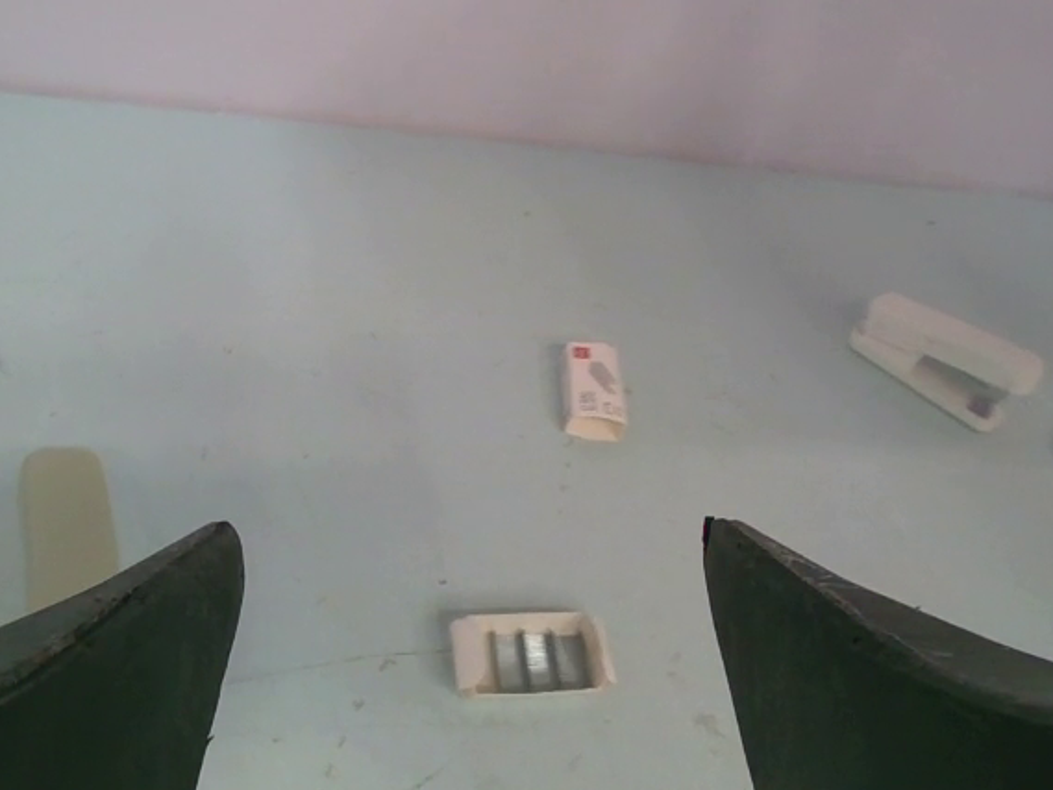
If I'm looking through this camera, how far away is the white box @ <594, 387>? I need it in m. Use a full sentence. The depth at the white box @ <594, 387> is 0.417 meters.
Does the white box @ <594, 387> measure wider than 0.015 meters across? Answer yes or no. Yes
